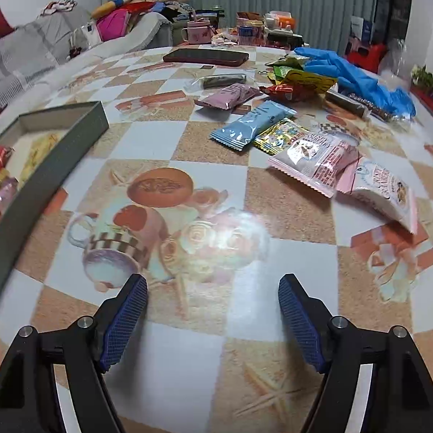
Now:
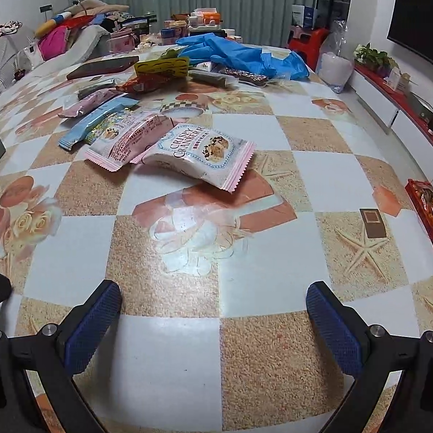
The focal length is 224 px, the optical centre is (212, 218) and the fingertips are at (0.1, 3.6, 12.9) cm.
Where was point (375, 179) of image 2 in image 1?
out of view
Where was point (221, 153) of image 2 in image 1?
[404, 198]
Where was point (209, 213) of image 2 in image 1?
[401, 251]
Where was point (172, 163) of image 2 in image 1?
[374, 200]
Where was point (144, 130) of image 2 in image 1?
[342, 157]
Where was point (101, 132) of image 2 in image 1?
[281, 141]
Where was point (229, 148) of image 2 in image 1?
[406, 195]
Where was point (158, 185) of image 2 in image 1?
[359, 218]
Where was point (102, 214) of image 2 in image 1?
[322, 242]
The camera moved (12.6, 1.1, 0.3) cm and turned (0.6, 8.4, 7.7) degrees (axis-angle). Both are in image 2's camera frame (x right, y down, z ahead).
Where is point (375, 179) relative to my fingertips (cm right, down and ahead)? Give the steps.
Match in image 1: out of view, so can't triangulate
Estimated depth ~ 15.7 cm
Right of the camera ~ 14.3 cm
Down from the camera ~ -3.4 cm
From the fingertips = (right, down, depth) - fingertips = (14.3, -3.4, 15.7) - (0.1, 3.6, 12.9) = (14.2, -7.0, 2.8) cm
Would the fingertips close on that exact spot? no
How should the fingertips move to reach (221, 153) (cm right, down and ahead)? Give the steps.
Match in image 1: (404, 198)
Lens distortion: too large to triangulate
Estimated depth ~ 15.0 cm
Right of the camera = (x - centre x) * depth / focal length = (221 - 212) * 15.0 / 224 = 0.6 cm
Down from the camera = (y - centre y) * depth / focal length = (153 - 218) * 15.0 / 224 = -4.4 cm
From the fingertips = (right, down, depth) - fingertips = (0.6, -4.4, 15.0) - (0.1, 3.6, 12.9) = (0.5, -8.0, 2.1) cm
Would the fingertips close on that exact spot? no
